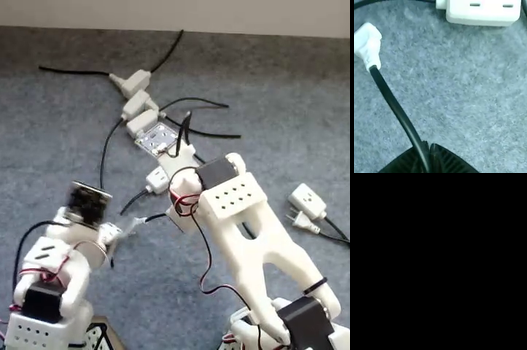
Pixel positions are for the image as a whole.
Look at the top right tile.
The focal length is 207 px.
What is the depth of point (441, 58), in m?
0.166
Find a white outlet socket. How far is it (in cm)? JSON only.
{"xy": [483, 9], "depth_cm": 13.7}
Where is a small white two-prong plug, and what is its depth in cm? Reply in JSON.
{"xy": [364, 43], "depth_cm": 13.4}
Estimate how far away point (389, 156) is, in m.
0.192
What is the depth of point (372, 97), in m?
0.175
